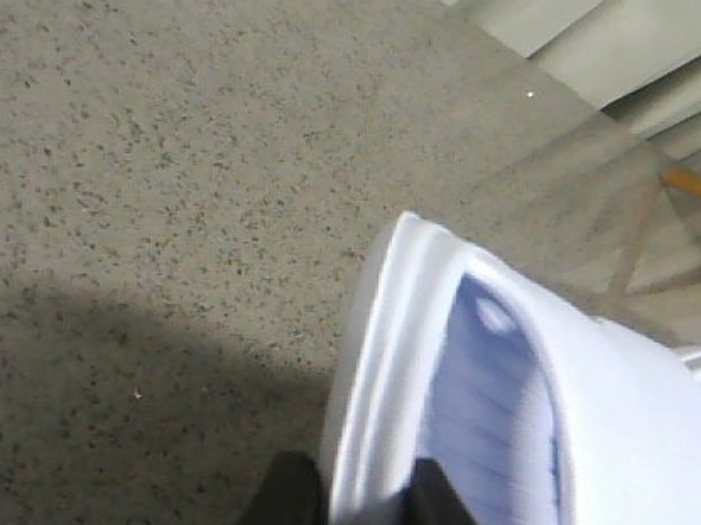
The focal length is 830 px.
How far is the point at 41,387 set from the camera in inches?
9.62

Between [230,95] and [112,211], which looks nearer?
[112,211]

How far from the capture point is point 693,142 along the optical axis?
1.053 m

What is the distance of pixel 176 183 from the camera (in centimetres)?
32.8

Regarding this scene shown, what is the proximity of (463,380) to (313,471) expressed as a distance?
5.2 cm

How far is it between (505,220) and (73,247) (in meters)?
0.361

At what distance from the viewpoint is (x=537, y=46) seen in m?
0.757

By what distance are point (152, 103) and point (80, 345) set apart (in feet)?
0.386

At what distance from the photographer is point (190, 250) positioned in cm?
31.7

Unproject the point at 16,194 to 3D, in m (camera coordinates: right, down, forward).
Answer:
(-0.106, -0.021, 0.266)

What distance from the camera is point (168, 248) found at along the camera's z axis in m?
0.308

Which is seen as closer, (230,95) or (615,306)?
(230,95)

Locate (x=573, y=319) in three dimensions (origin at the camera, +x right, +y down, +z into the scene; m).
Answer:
(0.040, 0.010, 0.148)

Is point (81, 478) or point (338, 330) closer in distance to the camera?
point (81, 478)

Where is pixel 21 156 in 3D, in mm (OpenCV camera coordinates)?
(-107, -35, 275)

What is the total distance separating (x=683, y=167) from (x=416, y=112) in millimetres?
704

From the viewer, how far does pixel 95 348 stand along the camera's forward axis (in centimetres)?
26.5

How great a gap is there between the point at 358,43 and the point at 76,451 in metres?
0.337

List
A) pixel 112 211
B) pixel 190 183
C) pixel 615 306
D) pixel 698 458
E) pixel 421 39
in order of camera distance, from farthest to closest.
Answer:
pixel 615 306, pixel 421 39, pixel 190 183, pixel 112 211, pixel 698 458

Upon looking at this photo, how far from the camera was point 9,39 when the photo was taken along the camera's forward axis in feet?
0.961

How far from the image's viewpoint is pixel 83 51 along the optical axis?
31.9 cm

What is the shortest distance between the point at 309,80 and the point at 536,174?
278 millimetres

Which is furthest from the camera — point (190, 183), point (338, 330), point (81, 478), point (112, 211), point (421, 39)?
point (421, 39)
